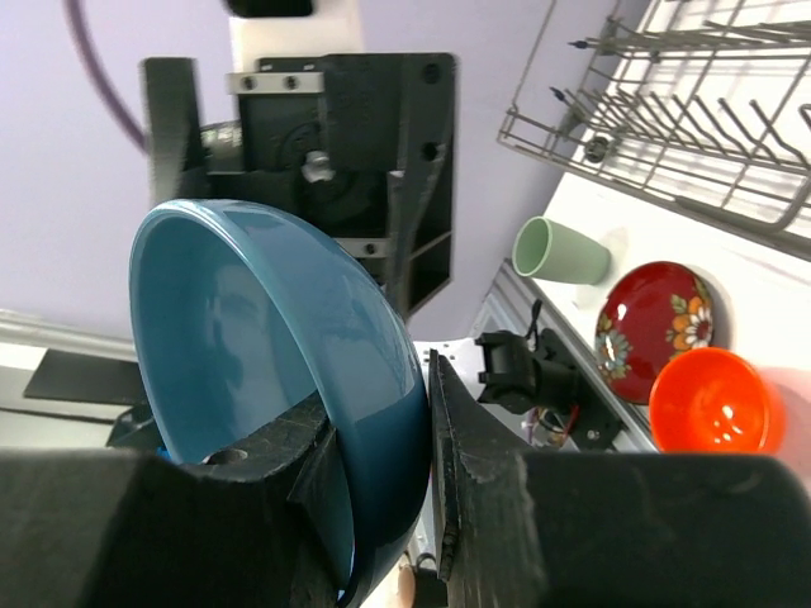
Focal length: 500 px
Centring the pale green cup horizontally in the photo means moving it to the left.
If the red floral-patterned bowl at (x=654, y=319) were picked up and set down at the blue bowl at (x=257, y=316), it would have traveled across the image to the left.
In distance from the camera, the red floral-patterned bowl at (x=654, y=319) compared with the blue bowl at (x=257, y=316) is farther.
Judged by distance to the camera, the blue bowl at (x=257, y=316) versus the pale green cup is closer.
